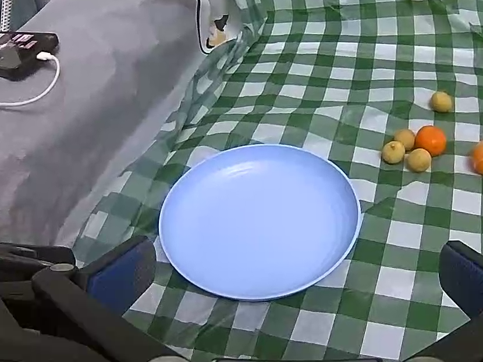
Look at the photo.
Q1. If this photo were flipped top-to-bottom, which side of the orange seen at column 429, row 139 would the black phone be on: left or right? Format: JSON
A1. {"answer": "left"}

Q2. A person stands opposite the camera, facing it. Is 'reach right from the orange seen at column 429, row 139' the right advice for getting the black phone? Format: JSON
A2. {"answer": "yes"}

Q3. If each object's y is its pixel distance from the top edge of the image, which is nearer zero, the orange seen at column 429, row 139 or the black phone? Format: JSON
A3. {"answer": "the black phone"}

